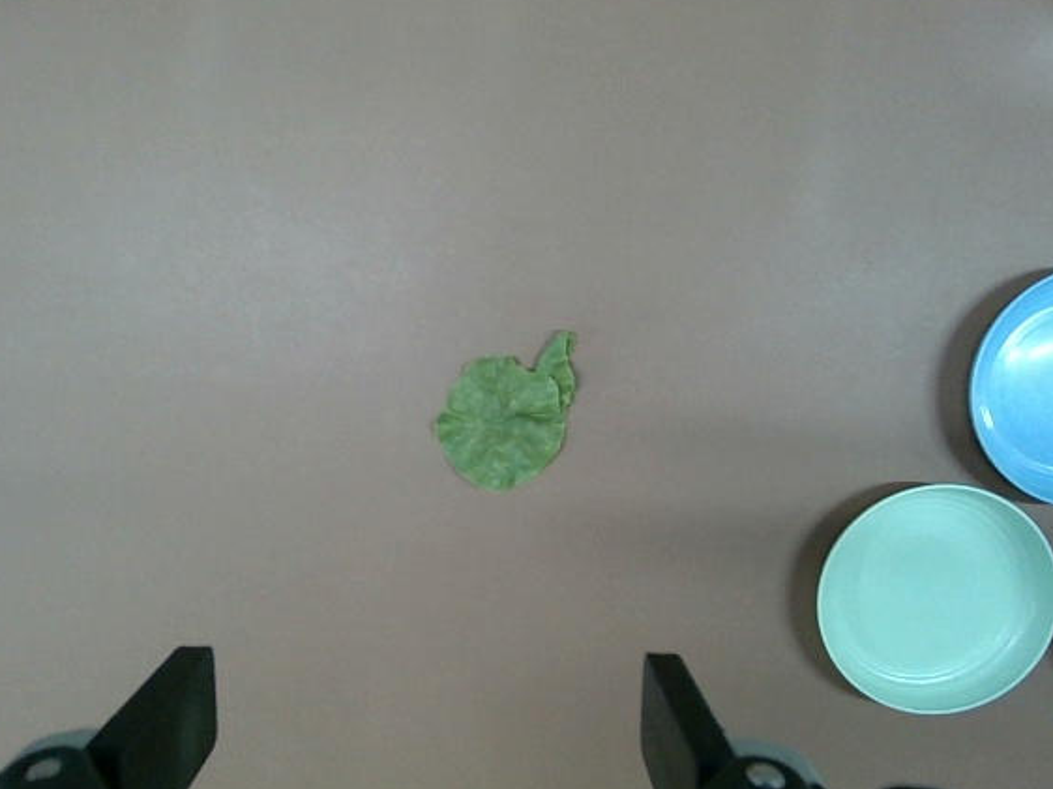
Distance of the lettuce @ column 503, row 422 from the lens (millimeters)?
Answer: about 617 mm
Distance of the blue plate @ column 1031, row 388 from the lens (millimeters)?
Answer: about 594 mm
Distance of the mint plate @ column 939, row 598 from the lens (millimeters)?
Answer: about 616 mm
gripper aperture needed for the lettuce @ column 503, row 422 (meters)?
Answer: about 0.119 m
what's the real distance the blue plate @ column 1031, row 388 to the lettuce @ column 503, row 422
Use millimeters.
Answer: about 437 mm
